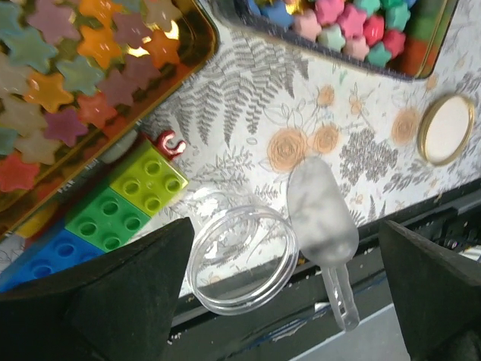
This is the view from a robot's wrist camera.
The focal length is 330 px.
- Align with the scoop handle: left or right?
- Right.
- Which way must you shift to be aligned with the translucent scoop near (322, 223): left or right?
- Right.
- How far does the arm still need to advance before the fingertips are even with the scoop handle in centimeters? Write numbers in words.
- Seven centimetres.
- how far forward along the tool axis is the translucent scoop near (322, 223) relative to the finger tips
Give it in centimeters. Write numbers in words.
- Eleven centimetres.
